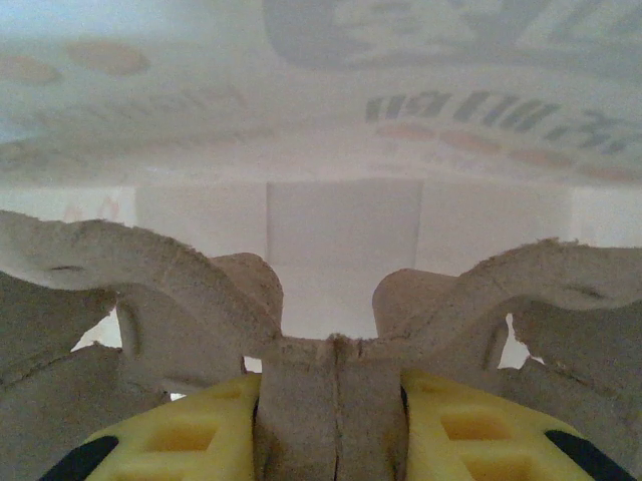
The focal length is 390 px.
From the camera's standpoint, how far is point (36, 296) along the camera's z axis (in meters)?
0.094

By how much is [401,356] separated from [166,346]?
0.202 feet

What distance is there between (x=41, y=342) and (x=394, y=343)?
0.088m

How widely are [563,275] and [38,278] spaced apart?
3.92 inches

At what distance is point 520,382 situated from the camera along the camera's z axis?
0.349 ft

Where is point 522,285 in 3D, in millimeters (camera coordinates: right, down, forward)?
(36, 8, 71)

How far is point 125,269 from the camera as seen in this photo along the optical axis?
2.82 inches

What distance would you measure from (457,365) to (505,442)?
3.7 centimetres

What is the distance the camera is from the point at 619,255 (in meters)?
0.071

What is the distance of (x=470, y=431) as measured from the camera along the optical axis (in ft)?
0.236

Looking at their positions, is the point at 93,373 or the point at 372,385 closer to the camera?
the point at 372,385

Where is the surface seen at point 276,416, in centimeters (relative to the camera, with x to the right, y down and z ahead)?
(-0.8, 3.1, 6.9)

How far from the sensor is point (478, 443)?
2.38 inches

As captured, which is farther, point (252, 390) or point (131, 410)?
point (131, 410)

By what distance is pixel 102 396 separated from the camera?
0.109 meters

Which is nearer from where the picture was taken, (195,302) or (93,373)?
(195,302)

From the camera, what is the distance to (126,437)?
0.062 m
